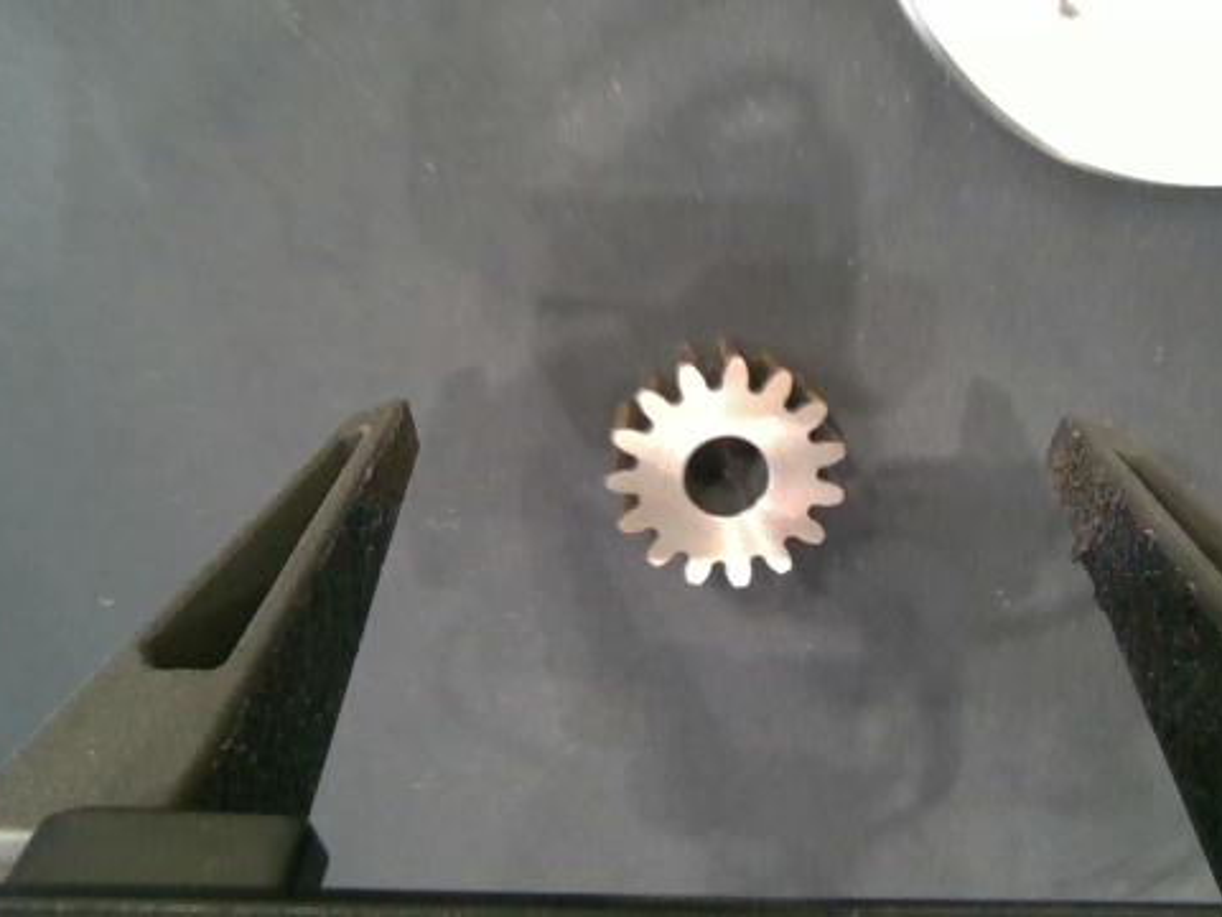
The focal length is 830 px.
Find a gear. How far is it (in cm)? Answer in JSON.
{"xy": [729, 449], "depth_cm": 15.6}
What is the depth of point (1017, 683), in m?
0.18
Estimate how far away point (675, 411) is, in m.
0.14
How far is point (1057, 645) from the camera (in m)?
0.18
